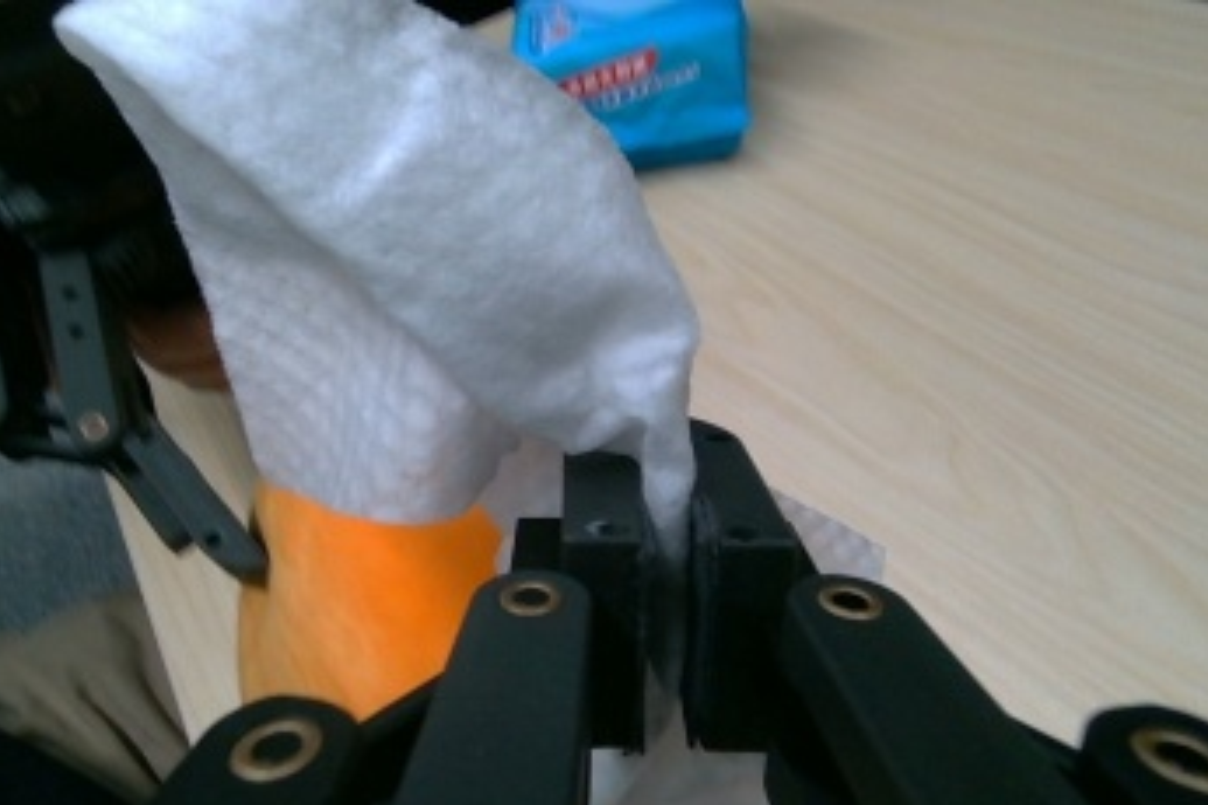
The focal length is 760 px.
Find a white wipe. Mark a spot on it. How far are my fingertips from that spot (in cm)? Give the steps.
Where the fingertips would meet: pixel (630, 464), depth ≈ 11.2 cm
White wipe: pixel (407, 264), depth ≈ 7.8 cm
Ahead = object depth − fingertip depth = 7.8 − 11.2 = -3.4 cm
Right of the fingertips ≈ -2.5 cm
Down from the fingertips ≈ -2.2 cm
Total distance = √(ahead² + right² + down²) = √((-3.4)² + (-2.5)² + (-2.2)²) = 4.8 cm
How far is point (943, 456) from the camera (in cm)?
25.0
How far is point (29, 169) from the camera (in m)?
0.171
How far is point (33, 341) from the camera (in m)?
0.172
